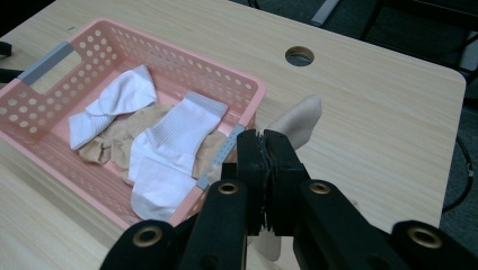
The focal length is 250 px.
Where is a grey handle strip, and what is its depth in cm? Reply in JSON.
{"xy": [52, 59], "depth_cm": 33.4}
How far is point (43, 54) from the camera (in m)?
0.46
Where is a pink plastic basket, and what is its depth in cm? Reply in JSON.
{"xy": [112, 47], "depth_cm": 40.2}
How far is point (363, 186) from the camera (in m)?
0.31
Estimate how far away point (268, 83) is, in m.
0.40
